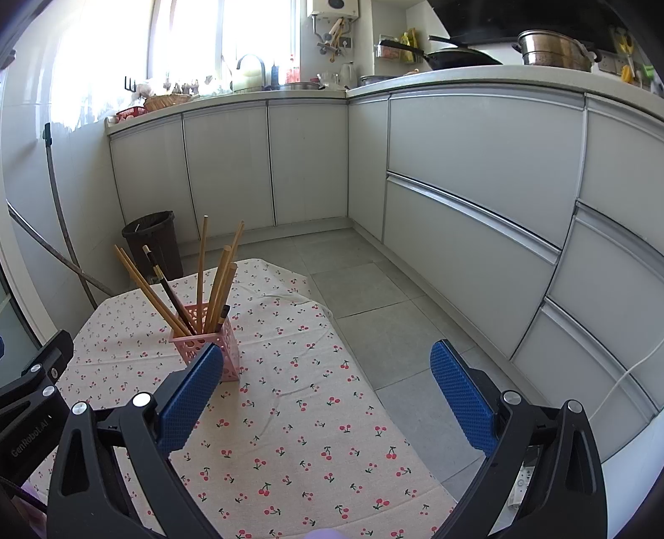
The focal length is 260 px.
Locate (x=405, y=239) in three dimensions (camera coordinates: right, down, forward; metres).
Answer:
(0.276, -0.114, 0.948)

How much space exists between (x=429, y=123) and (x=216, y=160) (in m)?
0.915

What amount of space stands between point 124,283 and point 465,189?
1.361 metres

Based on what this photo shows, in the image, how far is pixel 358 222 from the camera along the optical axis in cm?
132.7

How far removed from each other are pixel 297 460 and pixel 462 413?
251 mm

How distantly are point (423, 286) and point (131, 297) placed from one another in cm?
95.9

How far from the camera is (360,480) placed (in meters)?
0.214

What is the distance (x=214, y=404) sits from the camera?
295 millimetres

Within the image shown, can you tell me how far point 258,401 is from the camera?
0.309m

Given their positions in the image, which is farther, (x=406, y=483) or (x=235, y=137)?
(x=235, y=137)

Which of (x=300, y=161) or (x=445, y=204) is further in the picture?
(x=300, y=161)

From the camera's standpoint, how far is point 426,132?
2.247ft

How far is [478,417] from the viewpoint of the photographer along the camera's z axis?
0.063 meters

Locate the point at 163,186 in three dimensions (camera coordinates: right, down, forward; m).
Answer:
(-0.794, -0.397, 0.993)

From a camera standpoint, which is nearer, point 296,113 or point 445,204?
point 445,204

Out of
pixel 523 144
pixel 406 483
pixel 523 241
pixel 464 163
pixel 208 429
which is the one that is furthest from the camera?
pixel 464 163

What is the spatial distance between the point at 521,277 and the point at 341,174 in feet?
3.402

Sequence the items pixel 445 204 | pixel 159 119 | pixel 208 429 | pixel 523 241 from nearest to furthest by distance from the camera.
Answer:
pixel 208 429 < pixel 523 241 < pixel 445 204 < pixel 159 119

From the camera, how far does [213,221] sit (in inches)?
46.39

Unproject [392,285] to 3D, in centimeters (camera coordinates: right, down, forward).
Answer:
(23.7, 6.3, 100.4)

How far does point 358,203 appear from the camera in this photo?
49.93 inches

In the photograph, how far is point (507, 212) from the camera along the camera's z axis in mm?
490

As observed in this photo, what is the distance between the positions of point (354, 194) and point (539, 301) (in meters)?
1.030
